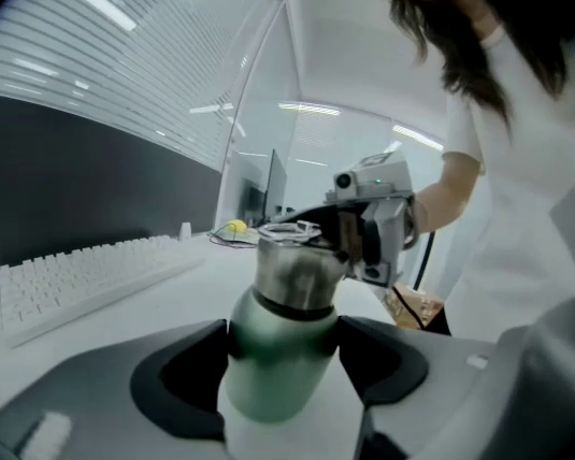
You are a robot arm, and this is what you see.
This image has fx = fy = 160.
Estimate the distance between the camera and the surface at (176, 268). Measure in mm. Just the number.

244

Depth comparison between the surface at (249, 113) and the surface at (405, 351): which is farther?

surface at (249, 113)

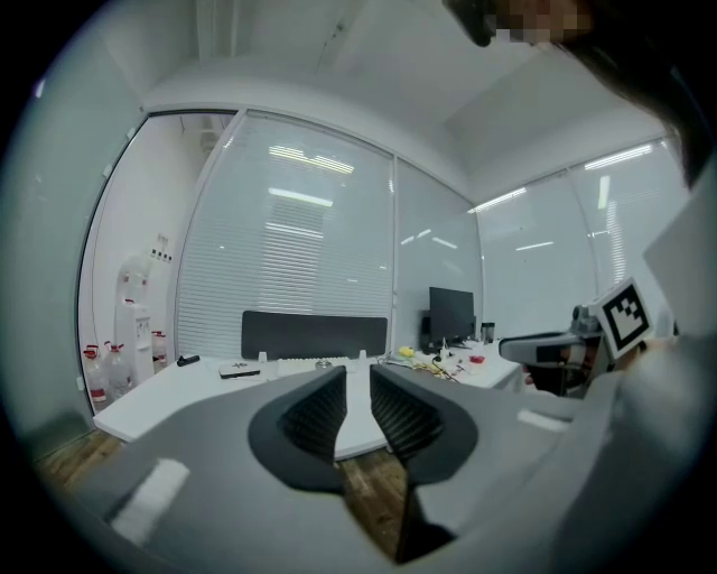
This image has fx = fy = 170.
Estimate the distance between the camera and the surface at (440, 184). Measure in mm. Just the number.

1493

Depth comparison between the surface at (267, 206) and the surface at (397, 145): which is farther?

surface at (397, 145)

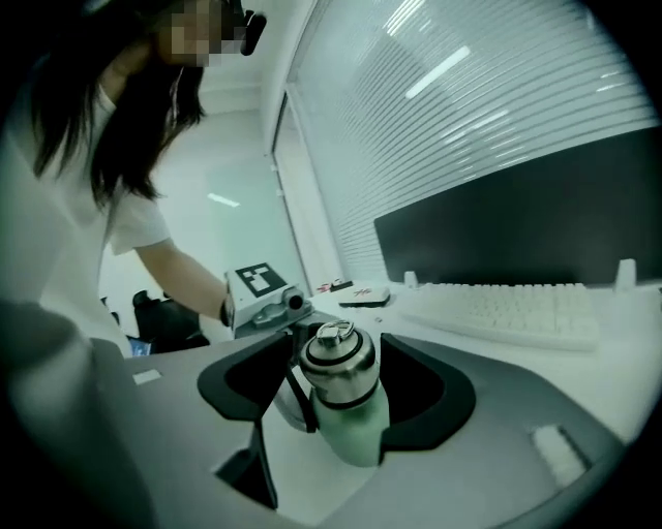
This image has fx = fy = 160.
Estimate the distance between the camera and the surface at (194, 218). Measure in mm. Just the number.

1301

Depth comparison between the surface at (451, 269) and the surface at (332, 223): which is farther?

surface at (332, 223)

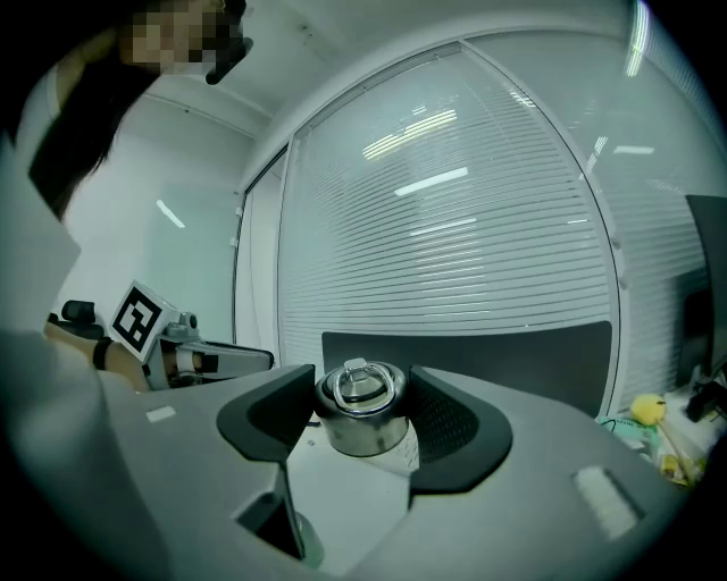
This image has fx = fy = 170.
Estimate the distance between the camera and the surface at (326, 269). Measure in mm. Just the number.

641

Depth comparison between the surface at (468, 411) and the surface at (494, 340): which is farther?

surface at (494, 340)

